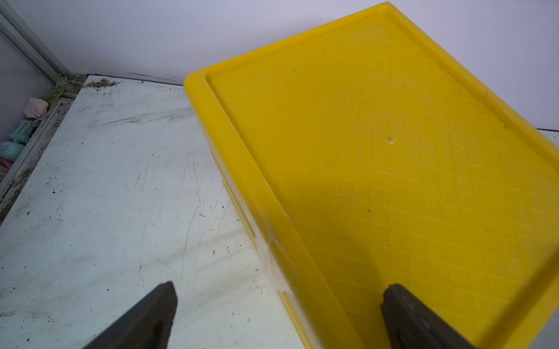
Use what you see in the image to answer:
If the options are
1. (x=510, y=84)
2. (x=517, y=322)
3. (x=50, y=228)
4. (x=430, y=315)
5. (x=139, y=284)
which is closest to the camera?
(x=430, y=315)

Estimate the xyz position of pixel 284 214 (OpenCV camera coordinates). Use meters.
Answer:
(0.003, 0.019, 0.107)

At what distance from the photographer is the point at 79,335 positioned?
10.30 inches

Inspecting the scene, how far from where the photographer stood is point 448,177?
0.12m

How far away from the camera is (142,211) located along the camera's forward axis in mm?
324

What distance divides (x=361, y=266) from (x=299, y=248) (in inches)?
1.21

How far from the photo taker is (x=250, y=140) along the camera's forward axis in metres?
0.12

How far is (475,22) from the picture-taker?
0.932 ft

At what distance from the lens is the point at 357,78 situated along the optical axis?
0.15 m

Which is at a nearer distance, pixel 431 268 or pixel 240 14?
pixel 431 268

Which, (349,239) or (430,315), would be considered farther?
(349,239)

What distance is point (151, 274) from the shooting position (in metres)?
0.29

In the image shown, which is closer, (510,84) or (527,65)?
(527,65)

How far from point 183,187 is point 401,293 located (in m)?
0.33

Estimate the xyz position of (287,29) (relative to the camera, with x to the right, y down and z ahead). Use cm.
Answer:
(1.3, -20.2, 32.2)

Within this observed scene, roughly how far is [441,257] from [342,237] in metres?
0.05

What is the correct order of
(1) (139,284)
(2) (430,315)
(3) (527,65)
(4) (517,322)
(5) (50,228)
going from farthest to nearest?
(3) (527,65), (5) (50,228), (1) (139,284), (4) (517,322), (2) (430,315)

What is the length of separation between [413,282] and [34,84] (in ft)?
2.10

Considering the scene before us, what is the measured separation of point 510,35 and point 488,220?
1.116ft

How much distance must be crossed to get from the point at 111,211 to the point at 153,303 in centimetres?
31.5

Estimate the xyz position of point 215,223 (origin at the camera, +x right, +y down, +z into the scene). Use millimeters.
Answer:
(-94, 69, 324)

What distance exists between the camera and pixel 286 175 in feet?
0.38

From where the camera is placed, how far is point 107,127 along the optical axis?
37.6 cm
